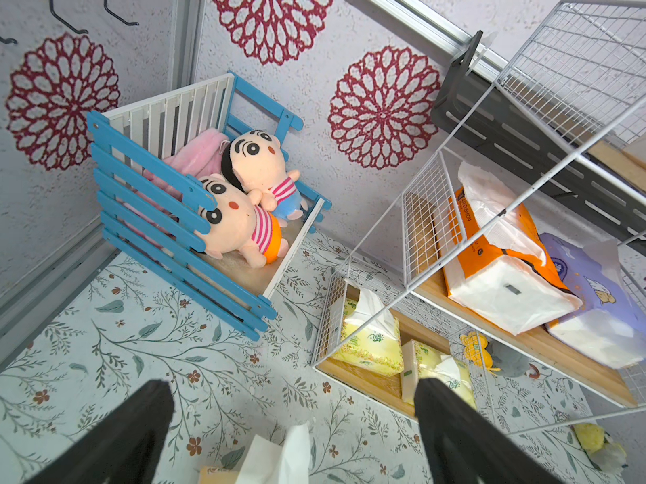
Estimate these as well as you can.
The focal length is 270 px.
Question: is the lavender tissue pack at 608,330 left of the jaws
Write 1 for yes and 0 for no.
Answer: 0

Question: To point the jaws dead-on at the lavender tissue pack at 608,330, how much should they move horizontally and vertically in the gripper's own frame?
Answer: Right 340 mm, down 130 mm.

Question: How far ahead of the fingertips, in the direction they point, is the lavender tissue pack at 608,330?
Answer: About 162 mm.

